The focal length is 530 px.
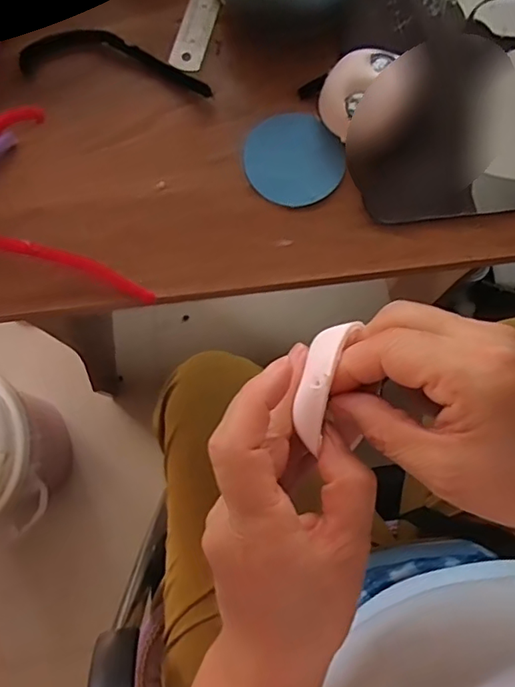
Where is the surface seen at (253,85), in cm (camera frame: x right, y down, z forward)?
(-0.3, -15.6, 32.2)

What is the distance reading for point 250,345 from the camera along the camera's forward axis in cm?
103.6

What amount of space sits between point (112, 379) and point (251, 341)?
26.9cm

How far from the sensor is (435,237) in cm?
30.3

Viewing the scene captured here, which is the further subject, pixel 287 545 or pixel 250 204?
pixel 250 204

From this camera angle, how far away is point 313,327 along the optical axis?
3.348ft

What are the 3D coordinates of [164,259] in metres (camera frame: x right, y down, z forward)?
(-0.052, -0.047, 0.297)

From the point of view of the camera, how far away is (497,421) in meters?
0.19

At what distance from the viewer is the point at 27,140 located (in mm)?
314

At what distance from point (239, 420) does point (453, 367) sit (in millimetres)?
80

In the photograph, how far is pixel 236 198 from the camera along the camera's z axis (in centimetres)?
30.7

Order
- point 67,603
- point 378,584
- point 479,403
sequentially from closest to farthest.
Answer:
point 479,403
point 378,584
point 67,603

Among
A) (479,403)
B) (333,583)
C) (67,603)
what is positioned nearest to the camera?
(479,403)

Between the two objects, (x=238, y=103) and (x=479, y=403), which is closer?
(x=479, y=403)

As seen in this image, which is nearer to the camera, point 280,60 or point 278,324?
point 280,60

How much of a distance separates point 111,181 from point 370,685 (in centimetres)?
29.9

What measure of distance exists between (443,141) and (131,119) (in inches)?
7.20

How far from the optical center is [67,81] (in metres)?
0.32

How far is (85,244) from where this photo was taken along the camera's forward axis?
0.29m

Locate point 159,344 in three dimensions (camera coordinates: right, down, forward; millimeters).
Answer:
(-184, 2, 1004)

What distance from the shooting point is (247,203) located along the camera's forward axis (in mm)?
307

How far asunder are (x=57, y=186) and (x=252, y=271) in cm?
12.3

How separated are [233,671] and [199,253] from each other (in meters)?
0.20
